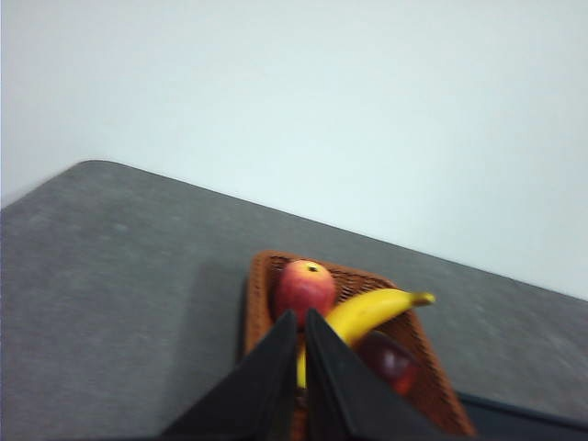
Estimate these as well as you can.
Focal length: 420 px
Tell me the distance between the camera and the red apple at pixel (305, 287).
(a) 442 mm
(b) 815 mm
(a) 442 mm
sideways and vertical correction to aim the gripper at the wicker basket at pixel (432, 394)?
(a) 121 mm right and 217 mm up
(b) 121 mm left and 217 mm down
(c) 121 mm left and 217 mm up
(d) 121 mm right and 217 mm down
(d) 121 mm right and 217 mm down
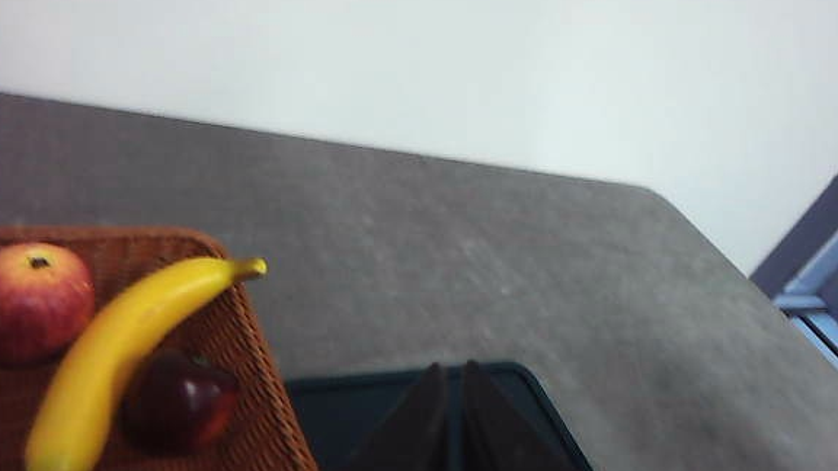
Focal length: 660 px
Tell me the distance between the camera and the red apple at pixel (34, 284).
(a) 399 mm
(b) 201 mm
(a) 399 mm
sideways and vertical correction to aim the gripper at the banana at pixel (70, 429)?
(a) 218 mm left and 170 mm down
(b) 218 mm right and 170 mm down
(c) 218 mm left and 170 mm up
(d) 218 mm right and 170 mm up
(a) 218 mm left and 170 mm down
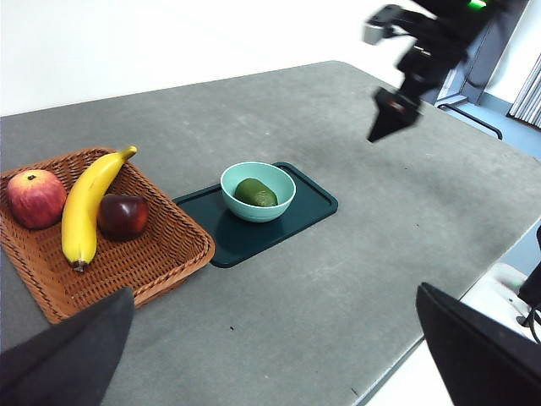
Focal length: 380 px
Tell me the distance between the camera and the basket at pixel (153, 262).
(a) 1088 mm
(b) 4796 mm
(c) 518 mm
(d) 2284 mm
(c) 518 mm
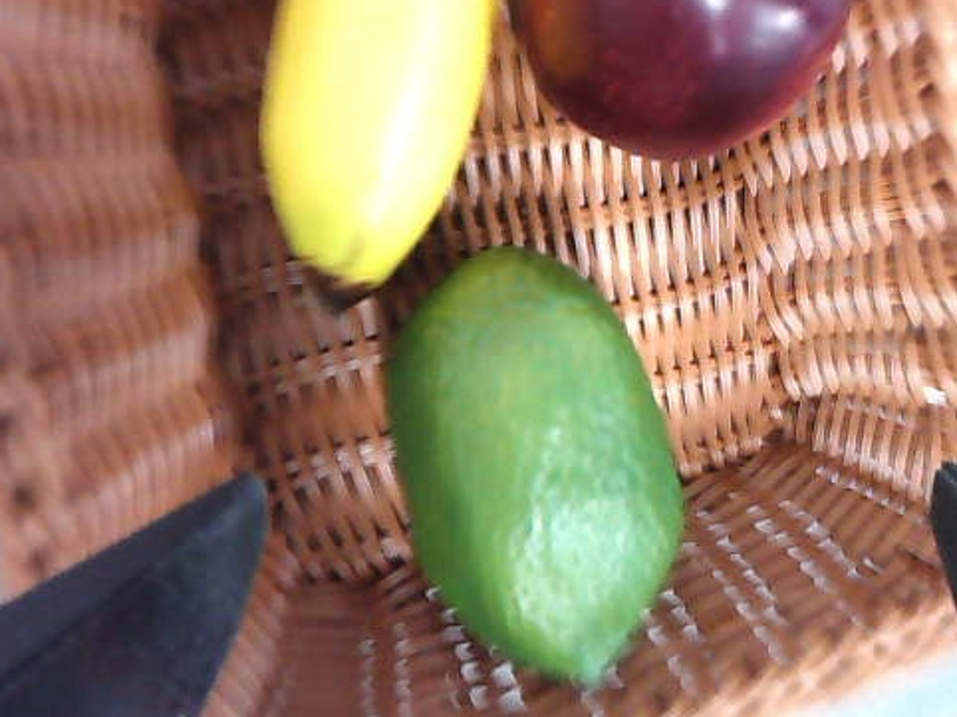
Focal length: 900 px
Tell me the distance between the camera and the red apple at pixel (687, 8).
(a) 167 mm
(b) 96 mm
(a) 167 mm
